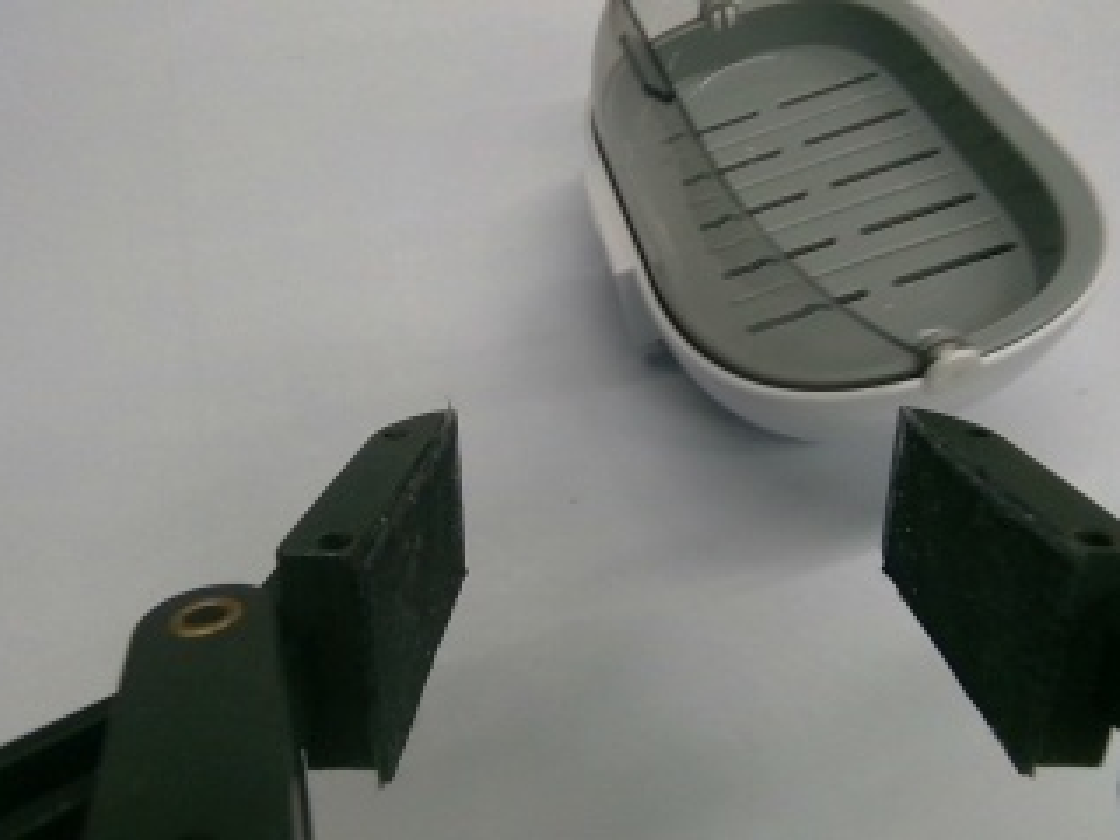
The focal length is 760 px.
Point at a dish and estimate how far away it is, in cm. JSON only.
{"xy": [848, 211], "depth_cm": 16.9}
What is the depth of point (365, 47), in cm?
26.3
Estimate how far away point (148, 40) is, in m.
0.259
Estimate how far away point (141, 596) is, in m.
0.148
